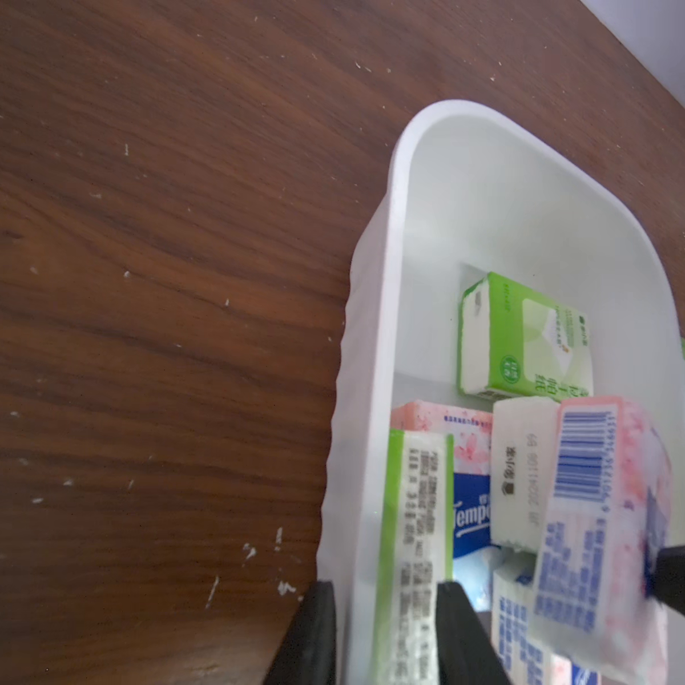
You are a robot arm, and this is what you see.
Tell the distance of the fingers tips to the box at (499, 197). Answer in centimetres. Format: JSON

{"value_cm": 15.7}

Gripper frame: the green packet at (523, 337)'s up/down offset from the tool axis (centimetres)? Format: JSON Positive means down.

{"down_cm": -1.8}

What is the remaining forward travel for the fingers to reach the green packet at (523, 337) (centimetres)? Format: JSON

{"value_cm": 10.8}

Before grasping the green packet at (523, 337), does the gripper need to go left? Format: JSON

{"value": false}

